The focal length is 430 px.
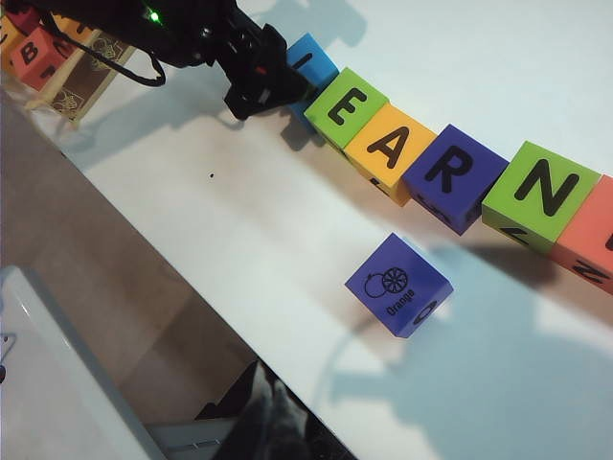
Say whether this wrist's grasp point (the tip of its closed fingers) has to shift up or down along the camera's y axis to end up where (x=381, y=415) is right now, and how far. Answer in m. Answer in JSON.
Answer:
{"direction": "down", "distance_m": 0.108}

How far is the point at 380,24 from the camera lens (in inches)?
16.65

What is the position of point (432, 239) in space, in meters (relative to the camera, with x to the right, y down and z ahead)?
(0.098, 0.009, 0.356)

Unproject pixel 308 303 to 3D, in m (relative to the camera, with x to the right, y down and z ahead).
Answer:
(-0.003, 0.066, 0.382)

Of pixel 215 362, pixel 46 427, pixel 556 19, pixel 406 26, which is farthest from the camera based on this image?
pixel 215 362

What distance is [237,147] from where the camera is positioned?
45.1 cm

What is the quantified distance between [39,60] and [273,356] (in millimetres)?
441

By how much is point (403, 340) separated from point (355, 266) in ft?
0.23

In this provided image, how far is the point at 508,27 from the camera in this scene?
0.38 meters

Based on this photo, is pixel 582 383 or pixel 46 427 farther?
pixel 46 427

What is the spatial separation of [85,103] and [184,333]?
3.354 ft

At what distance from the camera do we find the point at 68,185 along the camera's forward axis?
5.884 ft

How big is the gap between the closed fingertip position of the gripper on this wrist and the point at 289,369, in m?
0.29

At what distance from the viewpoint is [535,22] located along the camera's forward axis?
36.8 cm

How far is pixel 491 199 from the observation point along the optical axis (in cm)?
29.6

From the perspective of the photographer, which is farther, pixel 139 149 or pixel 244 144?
pixel 139 149

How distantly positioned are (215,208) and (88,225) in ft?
4.83

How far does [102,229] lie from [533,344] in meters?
1.66

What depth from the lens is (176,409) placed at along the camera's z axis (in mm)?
1373

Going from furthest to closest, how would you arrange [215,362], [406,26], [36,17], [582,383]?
1. [215,362]
2. [36,17]
3. [406,26]
4. [582,383]

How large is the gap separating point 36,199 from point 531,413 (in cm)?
203.9

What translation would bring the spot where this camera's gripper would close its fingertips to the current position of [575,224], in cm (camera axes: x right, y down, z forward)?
(17.3, -4.0, 17.8)

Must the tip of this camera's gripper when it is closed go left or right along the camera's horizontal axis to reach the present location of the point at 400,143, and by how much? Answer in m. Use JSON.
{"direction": "right", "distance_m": 0.076}

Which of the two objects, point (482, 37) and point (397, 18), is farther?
point (397, 18)

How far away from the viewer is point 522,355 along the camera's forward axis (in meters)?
0.31

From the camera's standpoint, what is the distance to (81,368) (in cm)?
46.4

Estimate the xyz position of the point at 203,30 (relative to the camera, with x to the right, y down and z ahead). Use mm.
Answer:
(-72, -131, 289)
